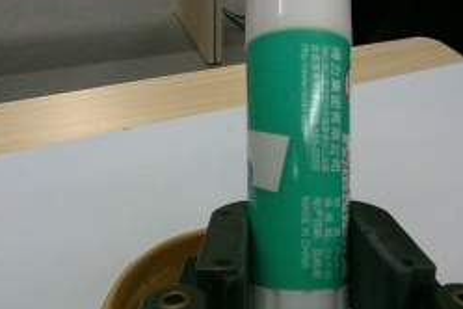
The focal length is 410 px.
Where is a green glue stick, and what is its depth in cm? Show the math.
Position in the image: (298, 25)
Edges: (248, 168), (348, 168)
Size in the image = 348 - 248 = 100 px
Real size ≈ 2.1 cm
Distance from the camera = focal length * real size / size in the image = 410 * 2.1 / 100 = 8.6 cm
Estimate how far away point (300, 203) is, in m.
0.082
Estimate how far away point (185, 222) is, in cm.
24.9
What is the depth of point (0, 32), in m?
1.730
